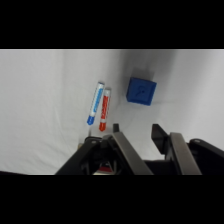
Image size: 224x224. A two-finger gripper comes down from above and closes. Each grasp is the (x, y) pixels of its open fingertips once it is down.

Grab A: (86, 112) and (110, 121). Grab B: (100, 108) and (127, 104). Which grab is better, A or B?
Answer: A

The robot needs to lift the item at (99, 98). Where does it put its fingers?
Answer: [[88, 104], [112, 110]]

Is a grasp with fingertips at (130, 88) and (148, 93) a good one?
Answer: No

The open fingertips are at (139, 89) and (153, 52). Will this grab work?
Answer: No

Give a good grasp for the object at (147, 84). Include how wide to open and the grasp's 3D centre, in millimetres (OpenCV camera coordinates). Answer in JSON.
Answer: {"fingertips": [[124, 87], [154, 93]], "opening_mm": 76, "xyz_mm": [66, -56, 297]}

